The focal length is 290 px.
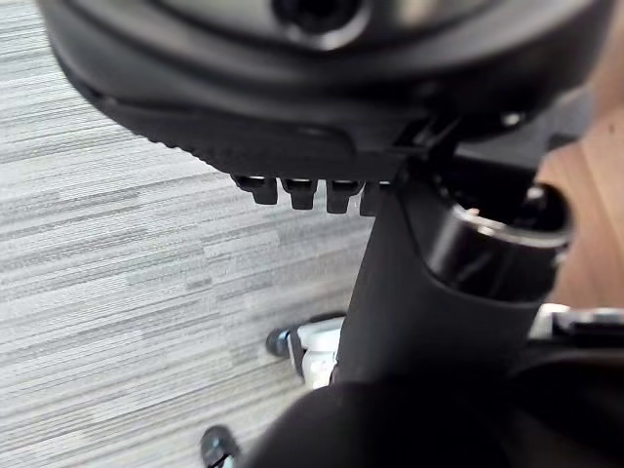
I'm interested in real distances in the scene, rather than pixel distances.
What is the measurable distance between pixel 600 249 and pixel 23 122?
4.048 ft

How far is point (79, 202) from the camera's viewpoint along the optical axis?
1.773 ft

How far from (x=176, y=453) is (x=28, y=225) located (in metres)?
0.49

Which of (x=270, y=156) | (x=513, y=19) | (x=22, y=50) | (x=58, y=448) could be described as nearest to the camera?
(x=513, y=19)

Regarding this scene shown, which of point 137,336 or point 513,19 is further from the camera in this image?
point 137,336

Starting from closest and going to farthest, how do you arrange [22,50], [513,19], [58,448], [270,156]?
1. [513,19]
2. [270,156]
3. [58,448]
4. [22,50]

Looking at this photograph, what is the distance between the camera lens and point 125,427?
508 millimetres

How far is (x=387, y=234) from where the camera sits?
5.8cm

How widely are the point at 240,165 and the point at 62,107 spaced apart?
0.73 meters

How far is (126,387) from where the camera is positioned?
517 millimetres

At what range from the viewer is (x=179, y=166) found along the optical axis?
58.8 centimetres

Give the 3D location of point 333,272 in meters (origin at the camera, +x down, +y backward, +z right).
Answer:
(0.050, -0.625, 0.022)

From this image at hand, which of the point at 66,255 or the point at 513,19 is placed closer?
the point at 513,19

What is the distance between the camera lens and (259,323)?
1.901 feet

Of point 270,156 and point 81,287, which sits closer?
point 270,156

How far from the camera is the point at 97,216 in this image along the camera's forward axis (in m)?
0.54

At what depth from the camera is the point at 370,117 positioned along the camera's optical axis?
0.05m

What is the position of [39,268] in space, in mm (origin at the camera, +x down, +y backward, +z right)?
(34, -512, -502)

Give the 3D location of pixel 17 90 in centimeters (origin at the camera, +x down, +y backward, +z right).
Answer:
(-30.6, -54.0, -58.6)

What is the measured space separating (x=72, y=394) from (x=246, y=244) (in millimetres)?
390

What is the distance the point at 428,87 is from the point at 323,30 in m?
0.02

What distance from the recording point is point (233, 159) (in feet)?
0.22

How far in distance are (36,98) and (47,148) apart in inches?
4.13
